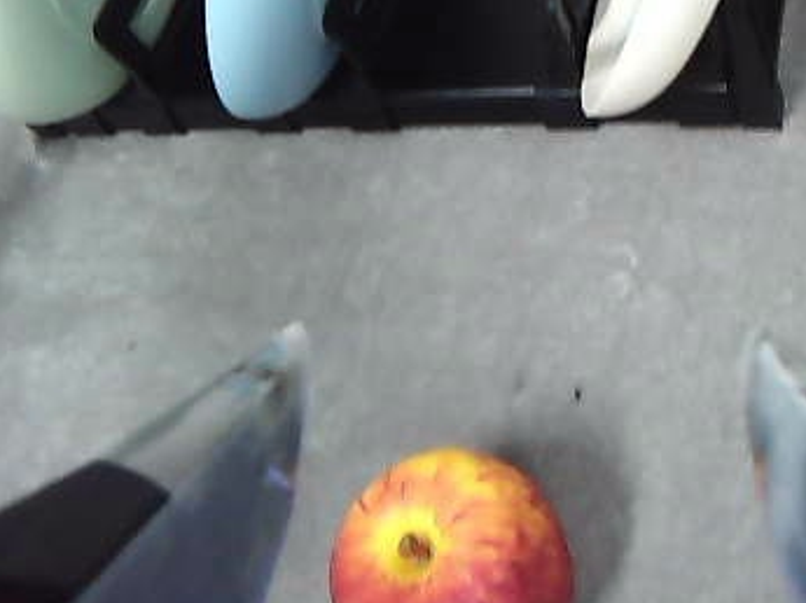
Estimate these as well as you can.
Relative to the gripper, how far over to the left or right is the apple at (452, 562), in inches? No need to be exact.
Left 1 in
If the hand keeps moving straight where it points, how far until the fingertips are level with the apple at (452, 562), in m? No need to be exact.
0.13 m
